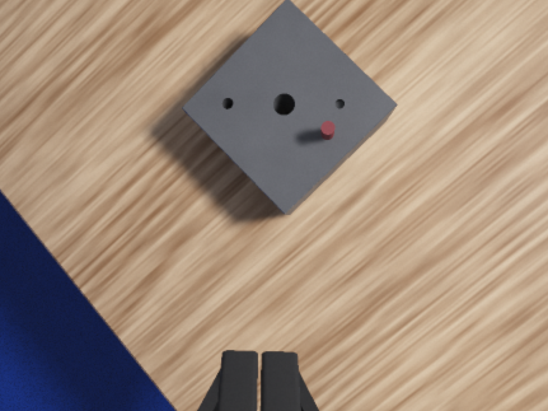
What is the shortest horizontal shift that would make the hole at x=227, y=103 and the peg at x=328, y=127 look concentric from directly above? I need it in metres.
0.05 m.
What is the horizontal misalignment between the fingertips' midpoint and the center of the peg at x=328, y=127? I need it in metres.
0.07 m.
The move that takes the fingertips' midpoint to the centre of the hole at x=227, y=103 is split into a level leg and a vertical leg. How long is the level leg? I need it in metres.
0.09 m.
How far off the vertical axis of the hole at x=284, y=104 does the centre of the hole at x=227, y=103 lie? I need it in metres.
0.03 m.
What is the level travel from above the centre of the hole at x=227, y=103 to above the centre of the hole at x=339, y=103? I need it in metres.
0.05 m.
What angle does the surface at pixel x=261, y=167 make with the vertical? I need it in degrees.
90 deg.
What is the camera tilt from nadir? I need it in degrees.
6 deg.
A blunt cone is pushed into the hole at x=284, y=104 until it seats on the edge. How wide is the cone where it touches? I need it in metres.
0.01 m.
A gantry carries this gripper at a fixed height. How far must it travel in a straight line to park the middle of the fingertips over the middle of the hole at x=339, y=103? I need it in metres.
0.09 m.
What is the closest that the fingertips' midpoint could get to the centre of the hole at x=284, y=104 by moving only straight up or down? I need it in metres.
0.09 m.
